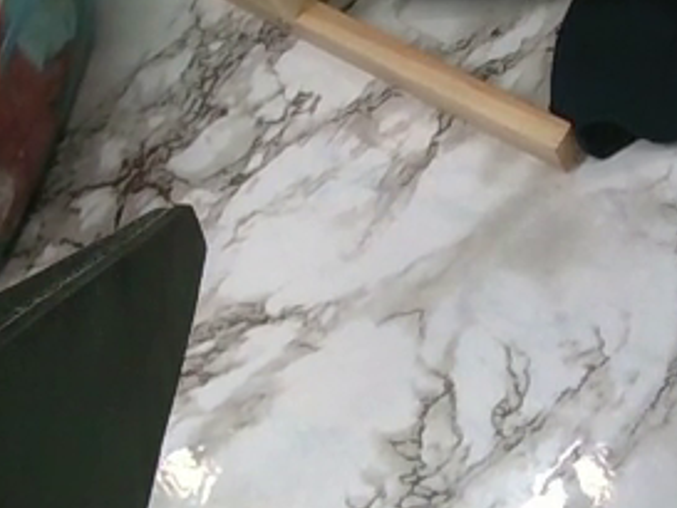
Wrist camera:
The nearer to the camera, of the spot at pixel 492,420 and the spot at pixel 83,30, is the spot at pixel 492,420.
The nearer to the camera, of the spot at pixel 137,271 and the spot at pixel 316,21, is the spot at pixel 137,271.
The nearer to the camera, of the spot at pixel 234,63 and the spot at pixel 467,224, is the spot at pixel 467,224.
The distance from the camera to the spot at pixel 3,142 is 39.4 centimeters.
